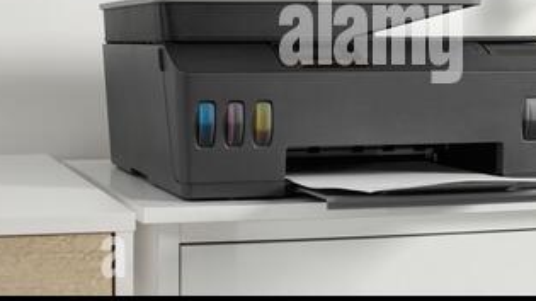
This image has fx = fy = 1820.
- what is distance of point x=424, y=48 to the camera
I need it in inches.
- 81.9 inches
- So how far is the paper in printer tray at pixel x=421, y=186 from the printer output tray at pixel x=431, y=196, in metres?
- 0.026 metres
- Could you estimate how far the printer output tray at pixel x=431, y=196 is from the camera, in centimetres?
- 196.5 centimetres
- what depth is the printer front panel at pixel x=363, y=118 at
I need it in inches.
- 80.0 inches
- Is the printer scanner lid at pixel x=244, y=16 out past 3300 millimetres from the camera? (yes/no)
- no
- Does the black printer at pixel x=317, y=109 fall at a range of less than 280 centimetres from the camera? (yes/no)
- yes
